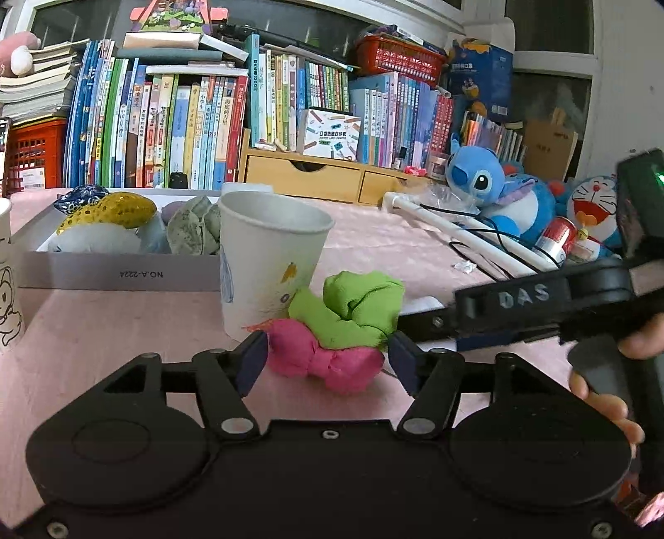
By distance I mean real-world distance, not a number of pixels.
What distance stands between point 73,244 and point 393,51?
69.7 centimetres

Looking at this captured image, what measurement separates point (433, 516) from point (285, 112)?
65.1 cm

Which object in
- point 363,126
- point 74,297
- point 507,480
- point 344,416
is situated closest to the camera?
point 507,480

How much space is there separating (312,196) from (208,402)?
55.0 centimetres

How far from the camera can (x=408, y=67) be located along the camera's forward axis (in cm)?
59.7

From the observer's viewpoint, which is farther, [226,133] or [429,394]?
[226,133]

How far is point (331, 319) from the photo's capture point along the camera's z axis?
5.98 inches

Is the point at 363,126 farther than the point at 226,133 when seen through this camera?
Yes

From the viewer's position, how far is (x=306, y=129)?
553 mm

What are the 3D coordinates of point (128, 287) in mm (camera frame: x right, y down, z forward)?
(-157, 21, 204)

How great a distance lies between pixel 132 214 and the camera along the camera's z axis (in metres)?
0.247

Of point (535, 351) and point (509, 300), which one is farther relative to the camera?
point (535, 351)

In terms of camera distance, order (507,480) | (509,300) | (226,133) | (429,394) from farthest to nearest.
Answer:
(226,133) > (509,300) > (429,394) > (507,480)

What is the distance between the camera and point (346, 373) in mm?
142

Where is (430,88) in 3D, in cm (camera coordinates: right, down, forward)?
(24.1, -41.4, 63.7)

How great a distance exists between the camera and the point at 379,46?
56.6 cm

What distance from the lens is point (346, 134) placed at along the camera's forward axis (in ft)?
1.917

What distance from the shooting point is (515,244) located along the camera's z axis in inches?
17.83

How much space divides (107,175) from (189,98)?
213 mm

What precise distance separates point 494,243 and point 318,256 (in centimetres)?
43.4

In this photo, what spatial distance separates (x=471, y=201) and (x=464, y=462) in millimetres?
586

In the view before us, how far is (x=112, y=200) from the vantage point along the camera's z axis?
0.228 m

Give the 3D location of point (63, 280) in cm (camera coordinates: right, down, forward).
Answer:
(-21.1, 1.6, 17.8)
